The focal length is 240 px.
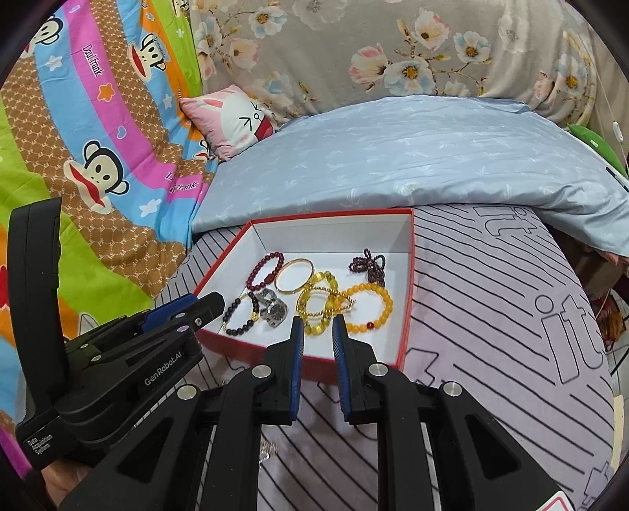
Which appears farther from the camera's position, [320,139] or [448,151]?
[320,139]

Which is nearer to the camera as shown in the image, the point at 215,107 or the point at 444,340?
the point at 444,340

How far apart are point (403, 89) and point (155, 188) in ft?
3.37

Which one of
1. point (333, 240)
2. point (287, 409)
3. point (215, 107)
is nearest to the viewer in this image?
point (287, 409)

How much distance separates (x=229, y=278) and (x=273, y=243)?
3.51 inches

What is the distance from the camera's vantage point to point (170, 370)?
87mm

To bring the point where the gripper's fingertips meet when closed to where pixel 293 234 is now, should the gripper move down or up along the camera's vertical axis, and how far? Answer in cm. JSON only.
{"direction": "up", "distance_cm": 7.9}

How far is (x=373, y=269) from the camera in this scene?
0.28 metres

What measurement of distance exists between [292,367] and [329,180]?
0.41 metres

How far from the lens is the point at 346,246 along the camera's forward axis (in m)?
0.32

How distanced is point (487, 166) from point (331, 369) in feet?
1.45

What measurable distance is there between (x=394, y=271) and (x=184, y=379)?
0.29 metres

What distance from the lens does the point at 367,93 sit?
868 millimetres

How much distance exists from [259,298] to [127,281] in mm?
325

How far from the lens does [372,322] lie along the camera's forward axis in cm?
23.9

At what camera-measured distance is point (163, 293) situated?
393 mm

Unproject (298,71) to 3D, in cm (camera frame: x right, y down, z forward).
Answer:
(-7.7, -84.6, 82.1)

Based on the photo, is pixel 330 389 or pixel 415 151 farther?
pixel 415 151

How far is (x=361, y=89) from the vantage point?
0.86 m

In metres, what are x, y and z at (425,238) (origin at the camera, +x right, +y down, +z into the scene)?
(0.147, -0.036, 0.304)

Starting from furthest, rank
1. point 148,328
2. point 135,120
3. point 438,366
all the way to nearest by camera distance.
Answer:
point 135,120
point 438,366
point 148,328

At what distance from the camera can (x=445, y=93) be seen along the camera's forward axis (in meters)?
0.76

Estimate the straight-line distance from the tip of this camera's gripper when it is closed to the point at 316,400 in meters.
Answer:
0.11

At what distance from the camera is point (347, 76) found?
81.4 centimetres

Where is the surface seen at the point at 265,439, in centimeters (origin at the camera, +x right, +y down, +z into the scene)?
(-4.7, 16.0, 17.8)

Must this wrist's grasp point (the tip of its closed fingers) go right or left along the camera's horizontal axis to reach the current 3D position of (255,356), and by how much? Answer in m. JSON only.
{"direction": "left", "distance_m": 0.056}

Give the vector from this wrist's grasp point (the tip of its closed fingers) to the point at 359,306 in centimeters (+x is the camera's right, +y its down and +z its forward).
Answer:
(4.6, 0.9, 12.9)
